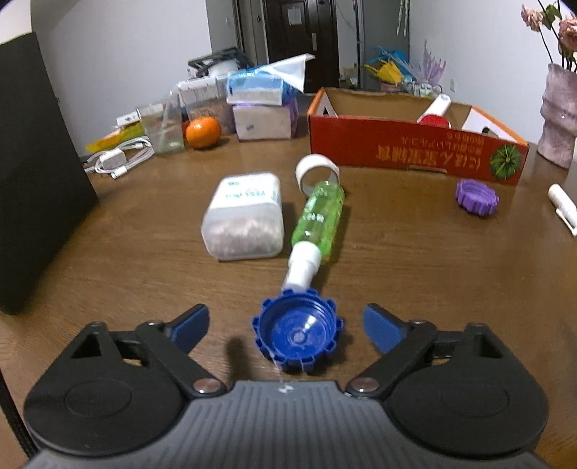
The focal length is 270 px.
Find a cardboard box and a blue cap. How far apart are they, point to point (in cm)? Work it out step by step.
Cardboard box: at (353, 127), depth ≈ 31.4 cm
Blue cap: at (297, 328), depth ≈ 15.3 cm
Offset across the image ≈ 20.9 cm
Depth offset = 31.4 - 15.3 = 16.1 cm
Straight-line distance = sqrt(offset across the image^2 + depth offset^2) = sqrt(20.9^2 + 16.1^2) = 26.4 cm
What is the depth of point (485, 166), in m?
0.30
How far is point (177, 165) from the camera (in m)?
0.42
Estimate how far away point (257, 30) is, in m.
3.33
